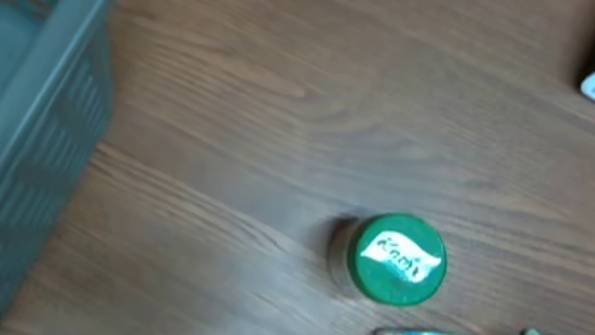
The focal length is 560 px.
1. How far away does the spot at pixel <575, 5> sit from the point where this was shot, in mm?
553 millimeters or so.
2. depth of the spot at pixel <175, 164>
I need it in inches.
Depth: 18.3 inches.
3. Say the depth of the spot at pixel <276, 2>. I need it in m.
Roughly 0.505 meters.
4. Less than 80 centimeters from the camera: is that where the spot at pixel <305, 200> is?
yep
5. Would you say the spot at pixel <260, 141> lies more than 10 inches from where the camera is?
yep
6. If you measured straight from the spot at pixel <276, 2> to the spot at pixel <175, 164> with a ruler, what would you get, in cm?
The distance is about 17.3 centimeters.
